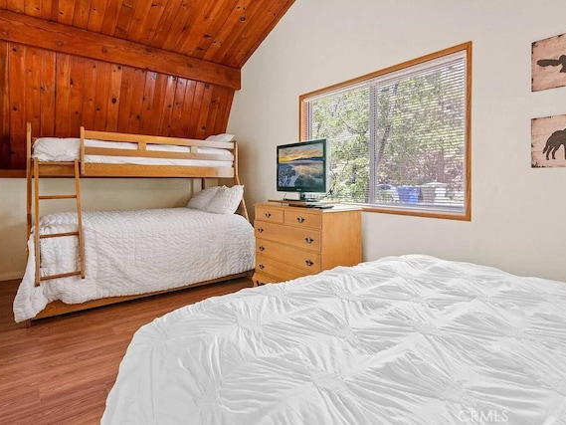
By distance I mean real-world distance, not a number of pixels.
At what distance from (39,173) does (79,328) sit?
4.49 feet

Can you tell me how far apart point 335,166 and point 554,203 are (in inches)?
69.0

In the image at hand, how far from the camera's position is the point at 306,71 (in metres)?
3.36

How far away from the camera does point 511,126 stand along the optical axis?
1.92 m

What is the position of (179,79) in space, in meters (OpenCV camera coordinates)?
(-1.17, -1.51, 3.98)

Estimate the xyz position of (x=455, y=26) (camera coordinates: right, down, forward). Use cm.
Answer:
(109, -118, 217)

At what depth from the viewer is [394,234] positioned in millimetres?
2590

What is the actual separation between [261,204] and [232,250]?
749 millimetres

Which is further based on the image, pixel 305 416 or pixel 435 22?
pixel 435 22

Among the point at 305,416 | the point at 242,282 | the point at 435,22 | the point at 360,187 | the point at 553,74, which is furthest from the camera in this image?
the point at 242,282

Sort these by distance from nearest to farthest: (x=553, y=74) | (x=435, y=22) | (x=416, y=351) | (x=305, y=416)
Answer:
(x=305, y=416) < (x=416, y=351) < (x=553, y=74) < (x=435, y=22)

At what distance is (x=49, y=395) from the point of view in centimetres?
177

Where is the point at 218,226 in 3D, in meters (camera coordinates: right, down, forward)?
(-0.65, 0.14, 3.51)

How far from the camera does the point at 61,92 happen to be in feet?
11.6

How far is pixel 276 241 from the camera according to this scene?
9.66 ft

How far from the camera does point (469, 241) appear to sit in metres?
2.14

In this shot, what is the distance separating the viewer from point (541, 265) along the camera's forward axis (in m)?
1.84

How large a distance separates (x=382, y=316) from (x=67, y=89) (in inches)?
150

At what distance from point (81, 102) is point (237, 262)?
2310 mm

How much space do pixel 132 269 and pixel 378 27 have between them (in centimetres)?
282

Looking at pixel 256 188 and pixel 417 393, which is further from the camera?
pixel 256 188

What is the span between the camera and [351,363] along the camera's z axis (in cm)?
78

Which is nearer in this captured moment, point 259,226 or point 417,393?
point 417,393
